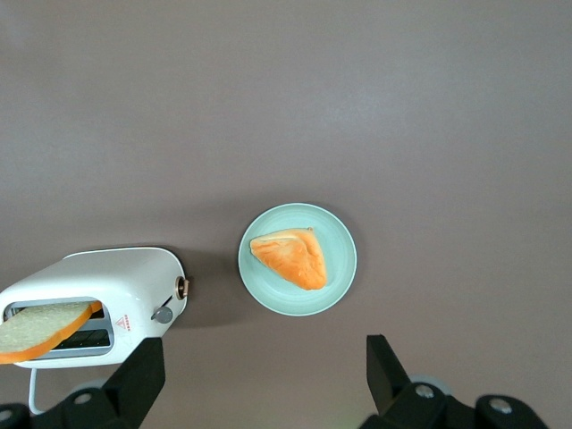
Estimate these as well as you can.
Question: how far away is the surface at <267, 146> from the camera in this shot
Answer: 22.5 in

Question: the toaster button at <163, 314> or the plate at <339, 284> nearer to camera
Answer: The toaster button

Question: what is distance between the plate at <339, 284> and the toaster button at <163, 314>
Answer: 11.4 in

Question: What's the z-distance of the surface at <298, 332> from the camera?
Answer: 24.9 in

Question: distance camera the surface at <41, 387>
Answer: 26.5 in

Question: Give the 3D distance separating the surface at <47, 121> and the surface at <109, 192>.
Answer: 6.1 in

